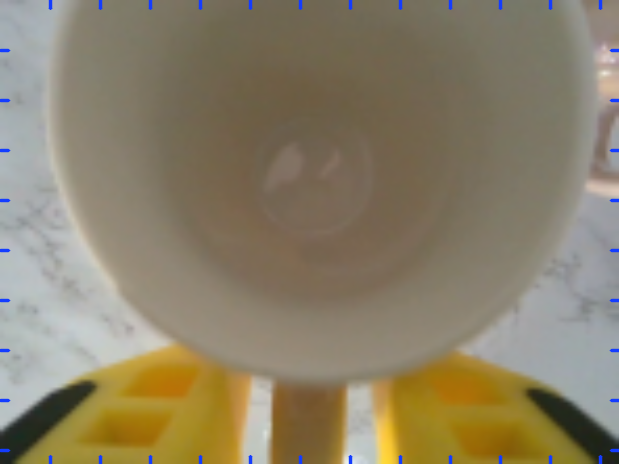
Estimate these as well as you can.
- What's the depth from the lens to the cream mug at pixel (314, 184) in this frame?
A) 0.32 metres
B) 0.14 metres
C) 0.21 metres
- B
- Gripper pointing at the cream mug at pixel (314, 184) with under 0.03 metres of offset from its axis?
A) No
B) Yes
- B
